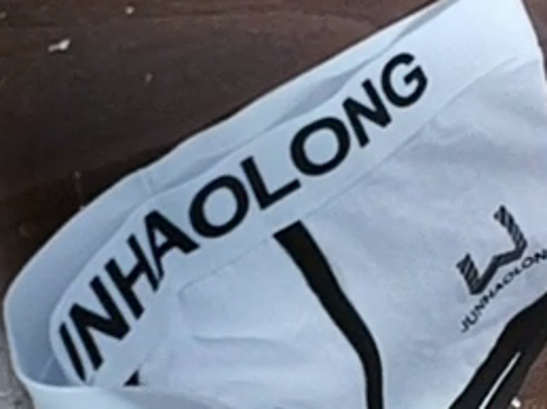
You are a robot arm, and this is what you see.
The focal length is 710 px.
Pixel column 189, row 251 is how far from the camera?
About 212 mm.
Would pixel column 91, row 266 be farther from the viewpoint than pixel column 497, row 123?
No.
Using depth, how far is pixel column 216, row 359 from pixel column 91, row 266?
About 57 mm.
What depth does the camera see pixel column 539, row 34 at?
About 289 mm.
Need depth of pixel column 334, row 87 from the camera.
About 230 mm.
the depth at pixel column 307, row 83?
About 225 mm.
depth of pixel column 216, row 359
About 224 mm.
